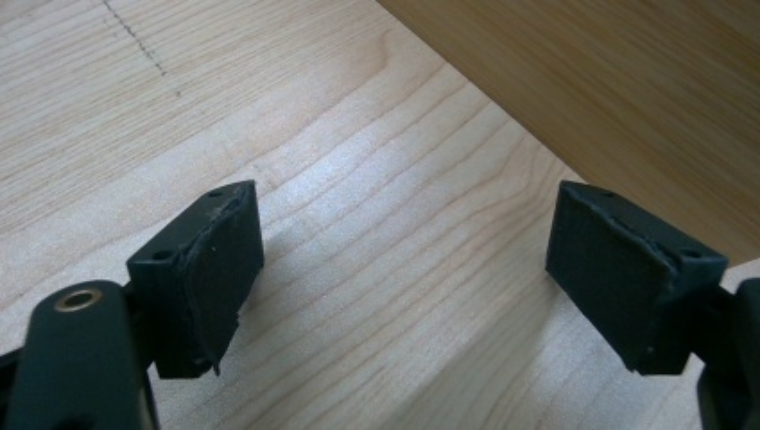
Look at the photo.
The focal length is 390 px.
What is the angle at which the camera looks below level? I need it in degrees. 65
